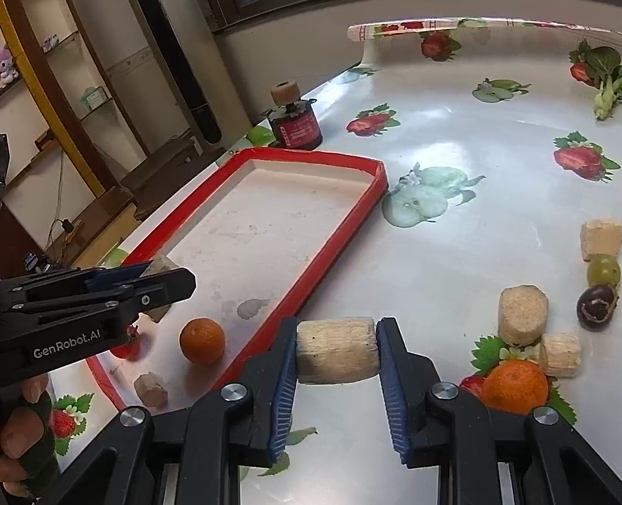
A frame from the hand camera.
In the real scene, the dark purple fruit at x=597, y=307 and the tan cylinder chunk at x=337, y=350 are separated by 161 millimetres, point to point.
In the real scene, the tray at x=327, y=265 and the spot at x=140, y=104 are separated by 2116 millimetres, point to point.
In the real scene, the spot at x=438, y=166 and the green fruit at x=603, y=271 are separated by 195 millimetres, point to point.
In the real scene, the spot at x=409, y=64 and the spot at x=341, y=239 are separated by 441 millimetres, point to point.
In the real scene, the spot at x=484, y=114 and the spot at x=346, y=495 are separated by 416 millimetres, point to point.
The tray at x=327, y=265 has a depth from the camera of 262 millimetres.
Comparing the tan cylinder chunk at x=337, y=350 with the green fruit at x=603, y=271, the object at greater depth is the green fruit.
